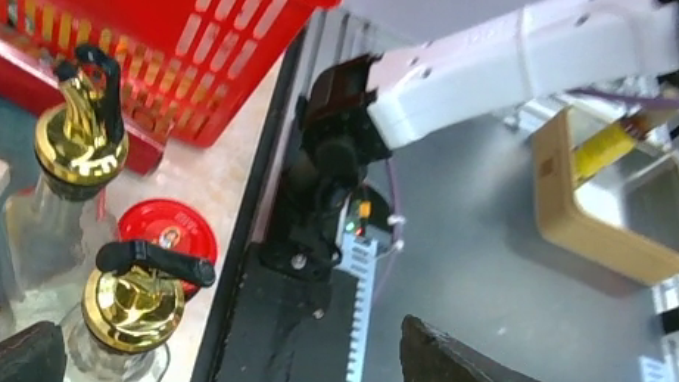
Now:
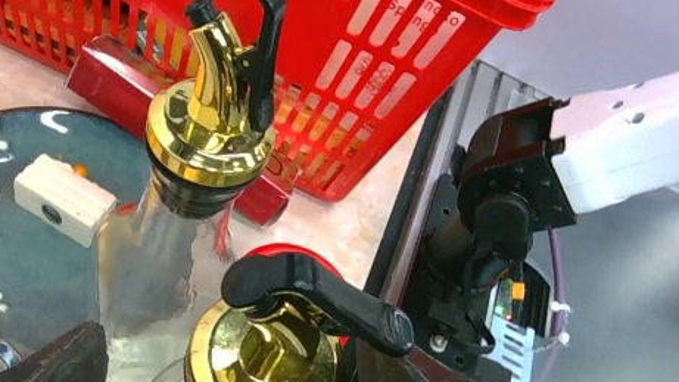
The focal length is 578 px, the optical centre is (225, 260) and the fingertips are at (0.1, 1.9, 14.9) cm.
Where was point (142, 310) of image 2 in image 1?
[47, 267]
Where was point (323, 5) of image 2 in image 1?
out of view
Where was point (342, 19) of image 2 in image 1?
out of view
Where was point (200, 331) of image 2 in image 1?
[89, 284]
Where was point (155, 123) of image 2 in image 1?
[40, 139]
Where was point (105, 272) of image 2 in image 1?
[14, 242]
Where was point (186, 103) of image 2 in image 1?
[61, 127]
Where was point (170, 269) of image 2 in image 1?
[65, 237]
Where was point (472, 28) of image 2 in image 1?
[294, 7]
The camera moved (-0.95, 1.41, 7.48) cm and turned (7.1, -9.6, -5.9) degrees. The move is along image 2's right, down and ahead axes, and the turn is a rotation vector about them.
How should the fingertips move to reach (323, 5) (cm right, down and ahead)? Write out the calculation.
In image 1: out of view, so can't triangulate
Depth: about 34.6 cm
Right of the camera = (x - centre x) * depth / focal length = (323 - 225) * 34.6 / 578 = 5.9 cm
Down from the camera = (y - centre y) * depth / focal length = (5 - 260) * 34.6 / 578 = -15.3 cm
Offset = (right, down, depth) - fingertips = (5.9, -15.3, 34.6) - (0.1, 1.9, 14.9) = (5.8, -17.2, 19.7) cm
Between the fingers? no
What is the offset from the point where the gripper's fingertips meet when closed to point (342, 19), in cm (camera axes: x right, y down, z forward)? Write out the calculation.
In image 1: out of view, so can't triangulate
Depth: about 34.9 cm
Right of the camera = (x - centre x) * depth / focal length = (342 - 225) * 34.9 / 578 = 7.1 cm
Down from the camera = (y - centre y) * depth / focal length = (19 - 260) * 34.9 / 578 = -14.6 cm
Offset = (right, down, depth) - fingertips = (7.1, -14.6, 34.9) - (0.1, 1.9, 14.9) = (7.0, -16.5, 20.0) cm
Between the fingers? no
